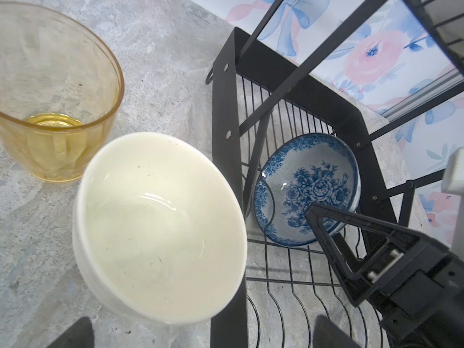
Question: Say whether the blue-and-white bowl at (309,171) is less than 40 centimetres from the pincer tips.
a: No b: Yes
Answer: b

